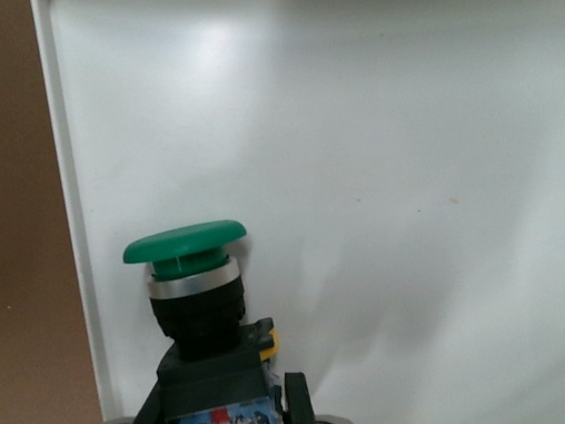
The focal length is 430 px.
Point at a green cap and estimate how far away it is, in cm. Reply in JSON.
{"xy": [186, 252], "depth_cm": 13.1}
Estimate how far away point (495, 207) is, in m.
0.191
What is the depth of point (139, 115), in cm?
18.0
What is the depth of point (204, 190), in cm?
18.6
